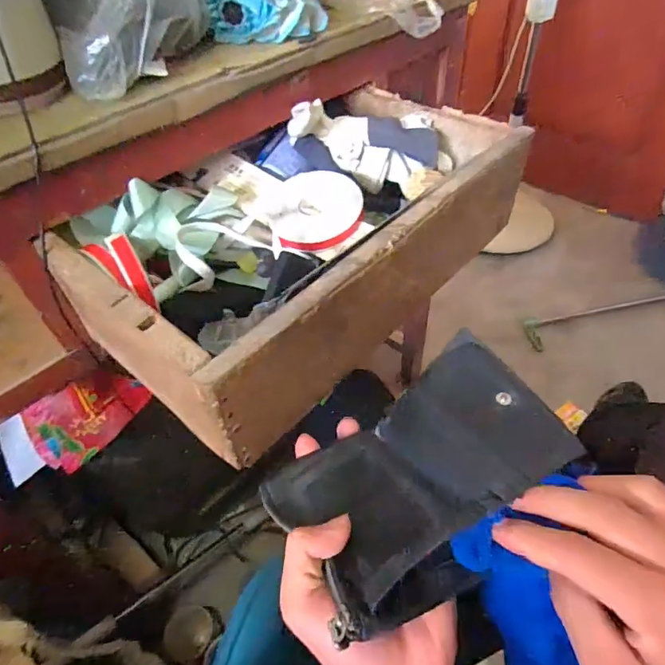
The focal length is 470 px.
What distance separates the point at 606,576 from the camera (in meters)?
0.209

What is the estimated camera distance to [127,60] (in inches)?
14.51

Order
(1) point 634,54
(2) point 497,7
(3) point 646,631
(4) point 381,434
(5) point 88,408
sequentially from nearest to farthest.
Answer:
(3) point 646,631, (4) point 381,434, (5) point 88,408, (1) point 634,54, (2) point 497,7

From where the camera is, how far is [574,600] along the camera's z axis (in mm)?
222

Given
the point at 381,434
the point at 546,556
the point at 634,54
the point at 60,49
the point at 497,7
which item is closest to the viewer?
the point at 546,556

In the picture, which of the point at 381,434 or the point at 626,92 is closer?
the point at 381,434

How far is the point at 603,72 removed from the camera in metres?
1.384

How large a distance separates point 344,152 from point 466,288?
2.757 feet

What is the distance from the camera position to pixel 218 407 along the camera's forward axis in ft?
0.961

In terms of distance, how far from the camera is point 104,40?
357mm

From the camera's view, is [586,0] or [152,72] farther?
[586,0]

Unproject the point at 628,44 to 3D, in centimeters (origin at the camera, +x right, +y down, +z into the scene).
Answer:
(80.7, -78.6, 128.4)

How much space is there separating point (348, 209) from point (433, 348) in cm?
83.5

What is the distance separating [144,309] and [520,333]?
42.57 inches

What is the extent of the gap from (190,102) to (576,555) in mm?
424

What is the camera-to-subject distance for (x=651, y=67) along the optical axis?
1.261m

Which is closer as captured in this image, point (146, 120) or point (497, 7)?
point (146, 120)

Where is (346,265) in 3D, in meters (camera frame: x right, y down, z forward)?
(0.010, -0.049, 0.346)

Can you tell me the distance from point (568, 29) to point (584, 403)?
3.630ft

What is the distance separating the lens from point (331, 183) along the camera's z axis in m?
0.458

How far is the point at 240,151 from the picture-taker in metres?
0.513

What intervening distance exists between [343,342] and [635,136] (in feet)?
4.785

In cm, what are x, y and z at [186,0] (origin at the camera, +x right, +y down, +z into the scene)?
(-12.2, -27.6, 39.1)
